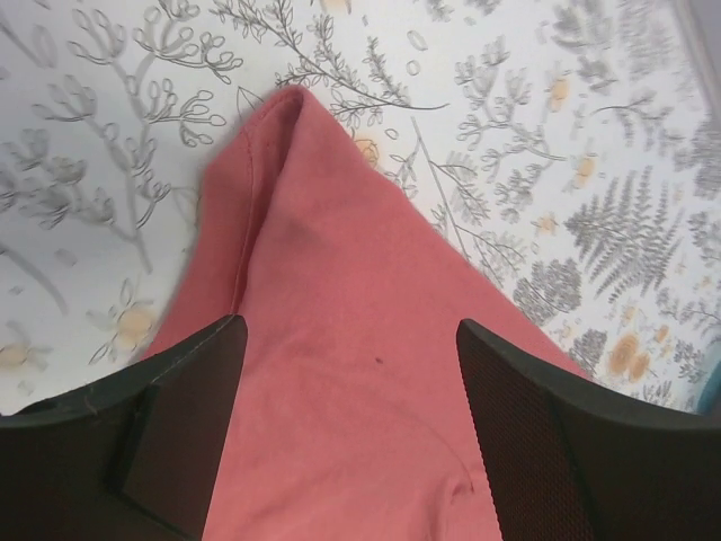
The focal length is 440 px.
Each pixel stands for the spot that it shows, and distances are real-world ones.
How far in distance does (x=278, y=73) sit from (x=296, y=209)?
54 mm

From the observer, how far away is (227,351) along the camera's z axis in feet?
0.431

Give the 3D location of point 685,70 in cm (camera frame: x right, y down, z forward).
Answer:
(22.7, -13.9, 29.7)

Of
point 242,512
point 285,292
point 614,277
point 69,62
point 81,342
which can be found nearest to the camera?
point 69,62

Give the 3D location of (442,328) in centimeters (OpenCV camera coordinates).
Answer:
(5.3, 3.2, 25.9)

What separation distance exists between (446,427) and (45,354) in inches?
8.89

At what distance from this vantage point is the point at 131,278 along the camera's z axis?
0.172 metres

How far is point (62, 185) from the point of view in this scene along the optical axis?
152 millimetres

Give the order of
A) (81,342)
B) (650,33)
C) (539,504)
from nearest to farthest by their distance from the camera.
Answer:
1. (539,504)
2. (81,342)
3. (650,33)

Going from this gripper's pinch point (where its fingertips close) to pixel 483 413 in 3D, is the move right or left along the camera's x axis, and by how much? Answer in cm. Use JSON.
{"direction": "right", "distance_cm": 3.7}

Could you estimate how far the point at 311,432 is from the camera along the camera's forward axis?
0.763ft

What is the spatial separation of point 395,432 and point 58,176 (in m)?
0.215

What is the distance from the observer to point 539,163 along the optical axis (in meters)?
0.258

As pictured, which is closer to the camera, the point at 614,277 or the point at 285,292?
the point at 285,292

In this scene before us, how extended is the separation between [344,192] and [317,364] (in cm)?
8.7

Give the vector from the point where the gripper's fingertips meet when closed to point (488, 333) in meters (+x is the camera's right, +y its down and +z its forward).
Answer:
(0.040, -0.001, -0.023)

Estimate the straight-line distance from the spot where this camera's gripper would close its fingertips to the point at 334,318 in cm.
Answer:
7.1

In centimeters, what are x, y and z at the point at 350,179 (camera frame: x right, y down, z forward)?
(0.0, -4.3, 19.9)

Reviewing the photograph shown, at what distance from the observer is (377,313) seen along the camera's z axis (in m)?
0.233

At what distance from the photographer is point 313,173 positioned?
7.44 inches

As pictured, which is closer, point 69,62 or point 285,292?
point 69,62

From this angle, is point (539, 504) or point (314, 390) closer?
point (539, 504)

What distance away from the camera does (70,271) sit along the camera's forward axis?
0.529 feet

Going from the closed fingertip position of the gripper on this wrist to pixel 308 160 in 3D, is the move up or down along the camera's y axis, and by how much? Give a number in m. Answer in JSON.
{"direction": "up", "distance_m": 0.066}

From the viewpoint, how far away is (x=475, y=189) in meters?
0.242

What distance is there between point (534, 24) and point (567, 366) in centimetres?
24.4

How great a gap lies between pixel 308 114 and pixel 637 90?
0.230 meters
